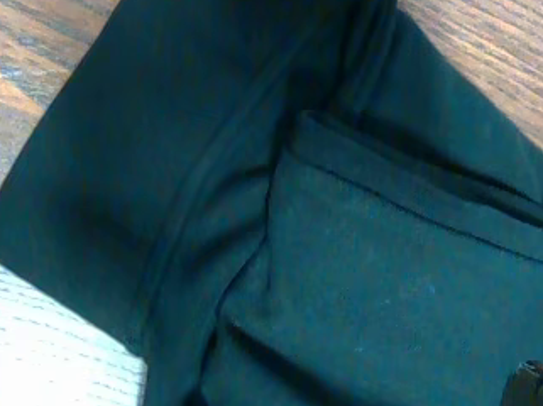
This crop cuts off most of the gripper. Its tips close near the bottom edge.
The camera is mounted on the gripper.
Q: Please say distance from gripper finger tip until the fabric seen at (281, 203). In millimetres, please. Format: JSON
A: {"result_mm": 136}
